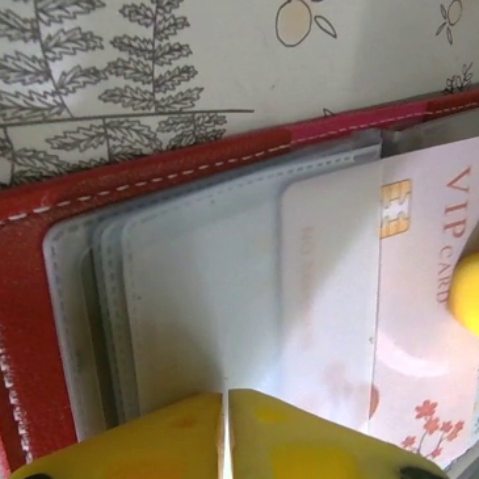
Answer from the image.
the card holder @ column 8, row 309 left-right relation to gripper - left
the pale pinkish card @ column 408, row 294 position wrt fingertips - right 1.7 inches, up 0.3 inches, forward 1.2 inches
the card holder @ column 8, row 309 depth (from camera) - 2.6 inches
